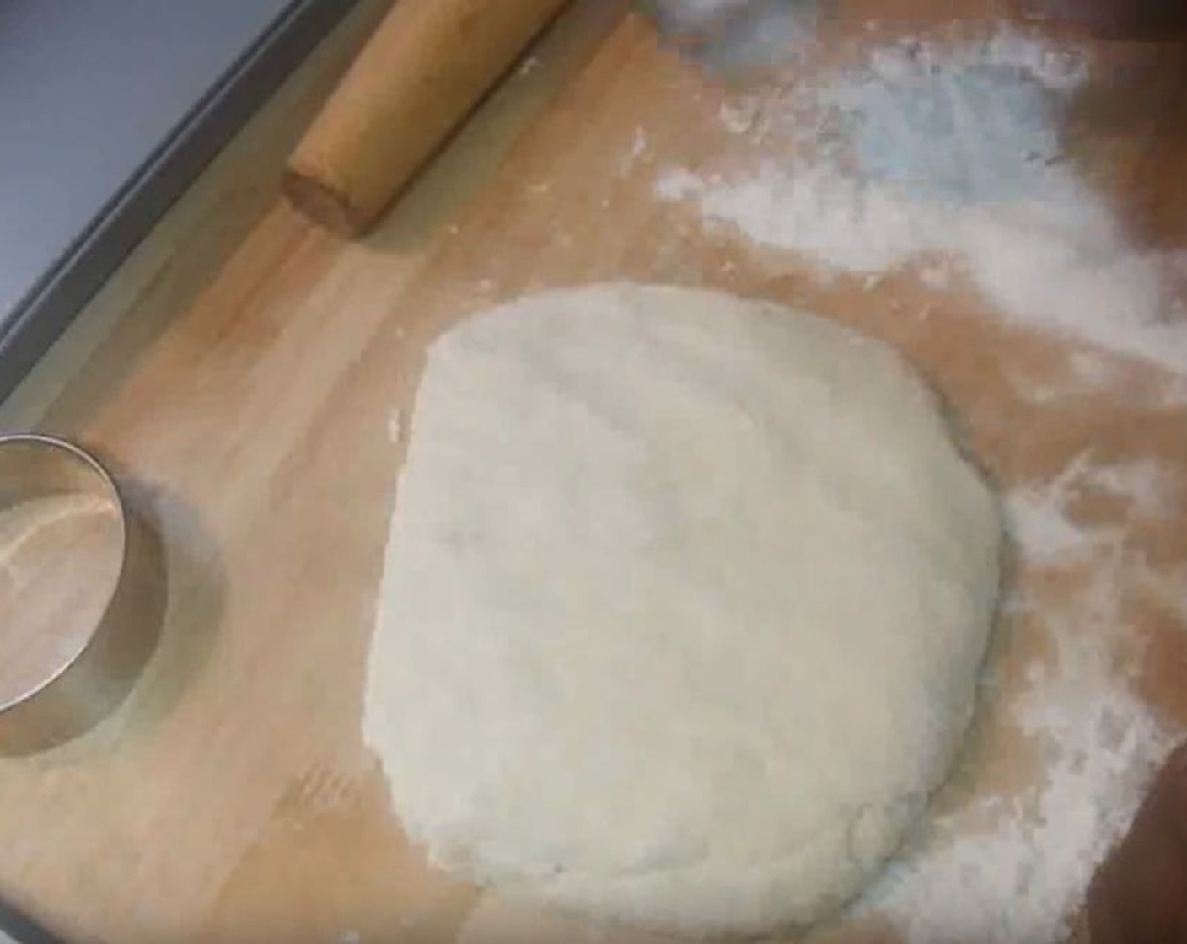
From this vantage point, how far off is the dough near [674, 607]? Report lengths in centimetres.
I'd say 74 centimetres.
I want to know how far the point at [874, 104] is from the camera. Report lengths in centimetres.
Depth: 85 centimetres.
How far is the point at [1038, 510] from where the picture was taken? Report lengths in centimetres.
77 centimetres, roughly.
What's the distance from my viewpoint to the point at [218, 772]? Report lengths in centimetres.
Depth: 75 centimetres.
